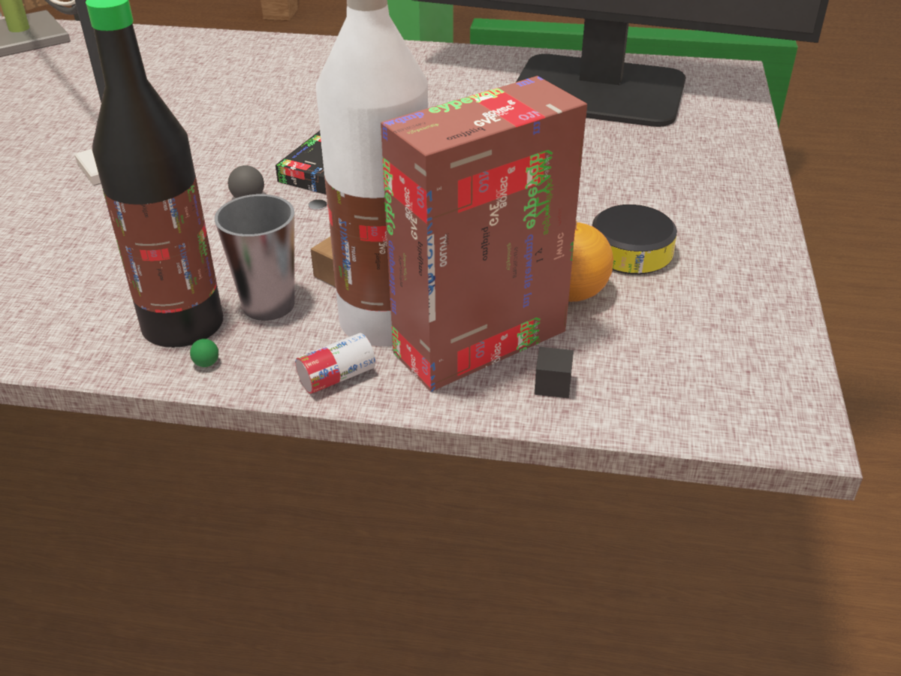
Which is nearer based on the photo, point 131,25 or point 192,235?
point 131,25

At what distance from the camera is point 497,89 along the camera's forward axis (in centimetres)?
74.5

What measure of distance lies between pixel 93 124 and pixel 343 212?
586 millimetres

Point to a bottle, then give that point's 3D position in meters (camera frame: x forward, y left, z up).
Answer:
(353, 159), at (0.735, 0.076, 0.140)

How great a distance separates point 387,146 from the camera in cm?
70.7

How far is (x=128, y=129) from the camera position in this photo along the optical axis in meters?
0.727

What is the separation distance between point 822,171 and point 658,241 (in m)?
1.921

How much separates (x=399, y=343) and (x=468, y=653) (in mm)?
796

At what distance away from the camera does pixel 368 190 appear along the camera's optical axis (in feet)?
2.462

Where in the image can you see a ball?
(204, 353)

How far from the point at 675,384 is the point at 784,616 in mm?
871

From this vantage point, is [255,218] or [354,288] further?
[255,218]

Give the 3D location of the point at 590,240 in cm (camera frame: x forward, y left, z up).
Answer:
(86.3, -12.9, 8.9)

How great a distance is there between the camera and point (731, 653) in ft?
4.764

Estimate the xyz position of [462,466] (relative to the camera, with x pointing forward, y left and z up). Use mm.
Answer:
(1757, -22, -240)

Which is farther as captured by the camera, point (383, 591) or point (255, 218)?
point (383, 591)

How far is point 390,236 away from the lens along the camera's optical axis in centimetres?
75.8

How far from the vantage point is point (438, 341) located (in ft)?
2.540

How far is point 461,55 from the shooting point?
4.471ft
